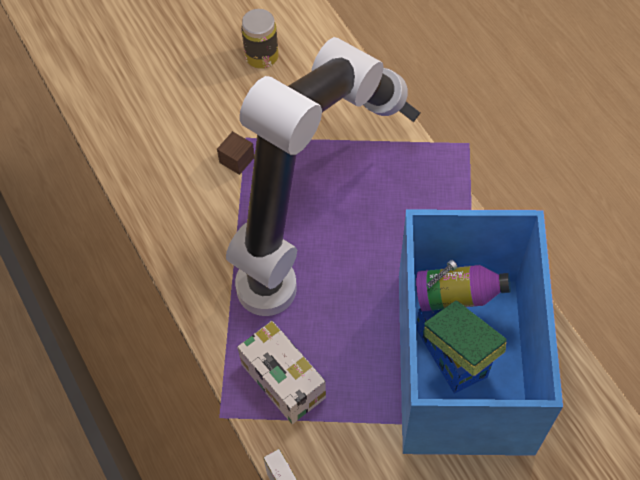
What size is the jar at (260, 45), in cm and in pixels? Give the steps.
Real span: about 10.9 cm
Endpoints: (256, 9), (263, 67)
Apparent span = sqrt((263 - 256)^2 + (67 - 9)^2) = 58 px
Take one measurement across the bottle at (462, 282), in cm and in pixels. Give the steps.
Real span: about 5.9 cm
Endpoints: (461, 267), (465, 306)
Apparent span = sqrt((465 - 461)^2 + (306 - 267)^2) = 39 px
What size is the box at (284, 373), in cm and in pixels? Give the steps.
Real span: about 14.4 cm
Endpoints: (252, 335), (312, 407)
Apparent span = sqrt((312 - 252)^2 + (407 - 335)^2) = 94 px
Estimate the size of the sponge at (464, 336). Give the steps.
Real span: about 10.7 cm
Endpoints: (437, 314), (493, 360)
Apparent span = sqrt((493 - 437)^2 + (360 - 314)^2) = 72 px
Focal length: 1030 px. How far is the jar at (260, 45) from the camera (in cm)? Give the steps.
Depth = focal length * real span / apparent span = 1030 * 10.9 / 58 = 193.6 cm
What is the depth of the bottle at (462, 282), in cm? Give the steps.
Depth = focal length * real span / apparent span = 1030 * 5.9 / 39 = 155.8 cm
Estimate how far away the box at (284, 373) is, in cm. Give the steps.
Depth = focal length * real span / apparent span = 1030 * 14.4 / 94 = 157.8 cm
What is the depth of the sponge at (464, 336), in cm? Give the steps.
Depth = focal length * real span / apparent span = 1030 * 10.7 / 72 = 153.1 cm
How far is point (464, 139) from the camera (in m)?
2.54
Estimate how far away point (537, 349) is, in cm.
148.8
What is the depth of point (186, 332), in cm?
165.5
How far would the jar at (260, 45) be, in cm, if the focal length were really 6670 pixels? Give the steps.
Depth = focal length * real span / apparent span = 6670 * 10.9 / 58 = 1253.5 cm
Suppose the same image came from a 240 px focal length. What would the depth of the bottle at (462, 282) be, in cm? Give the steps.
Depth = focal length * real span / apparent span = 240 * 5.9 / 39 = 36.3 cm
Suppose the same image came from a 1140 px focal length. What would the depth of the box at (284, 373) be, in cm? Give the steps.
Depth = focal length * real span / apparent span = 1140 * 14.4 / 94 = 174.6 cm
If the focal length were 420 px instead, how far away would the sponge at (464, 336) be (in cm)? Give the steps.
Depth = focal length * real span / apparent span = 420 * 10.7 / 72 = 62.4 cm
